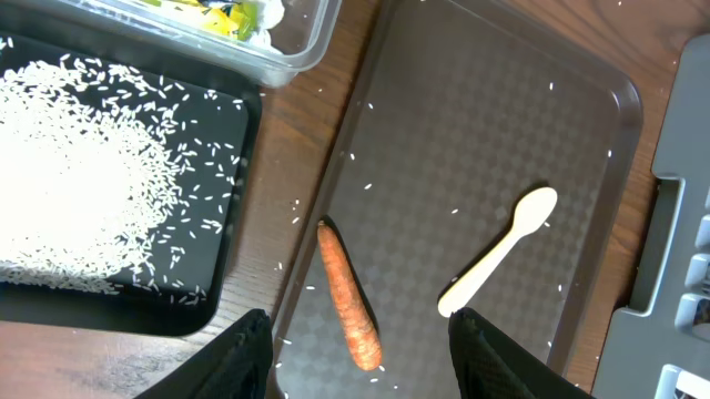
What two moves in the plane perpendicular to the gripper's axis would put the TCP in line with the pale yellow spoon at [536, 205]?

right: 17.7 cm / down: 8.9 cm

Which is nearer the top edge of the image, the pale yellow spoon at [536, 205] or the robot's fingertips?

the pale yellow spoon at [536, 205]

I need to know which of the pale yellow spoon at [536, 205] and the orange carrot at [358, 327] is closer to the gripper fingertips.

the orange carrot

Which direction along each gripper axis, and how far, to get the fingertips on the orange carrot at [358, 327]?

right: 0.1 cm / down: 14.9 cm / forward: 14.6 cm

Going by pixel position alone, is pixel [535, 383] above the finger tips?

no

